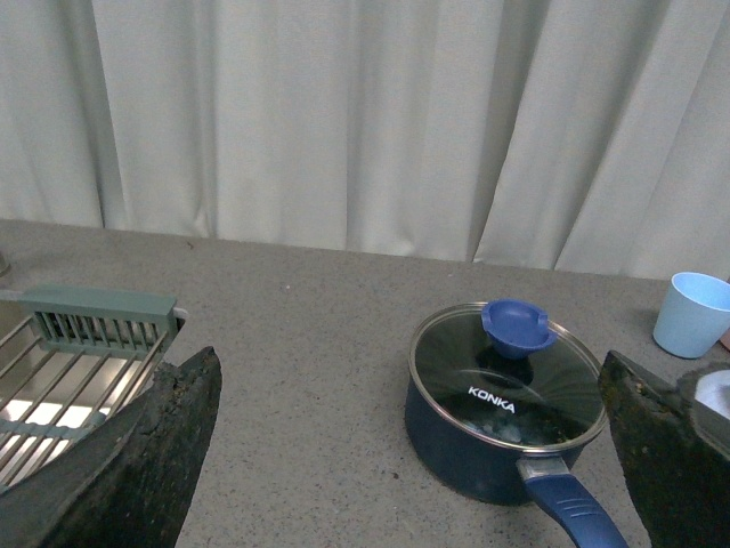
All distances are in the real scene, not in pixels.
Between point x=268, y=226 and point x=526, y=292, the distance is 395 mm.
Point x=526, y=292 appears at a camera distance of 650 mm.
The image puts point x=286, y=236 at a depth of 706 mm.
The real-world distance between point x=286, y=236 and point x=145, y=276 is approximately 209 mm.
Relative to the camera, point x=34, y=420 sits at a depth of 497 mm.
